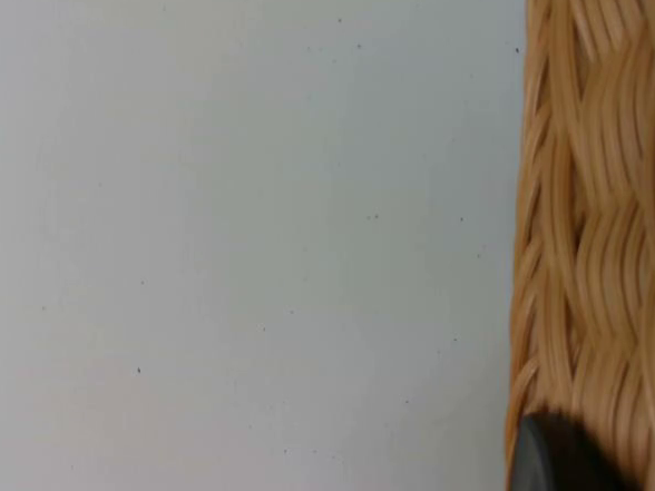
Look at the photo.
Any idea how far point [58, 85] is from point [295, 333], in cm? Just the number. 10.0
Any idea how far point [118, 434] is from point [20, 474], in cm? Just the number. 2.6
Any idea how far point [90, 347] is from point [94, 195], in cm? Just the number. 4.3
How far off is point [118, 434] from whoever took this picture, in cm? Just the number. 19.3
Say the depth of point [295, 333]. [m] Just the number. 0.215
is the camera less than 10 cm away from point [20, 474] No.
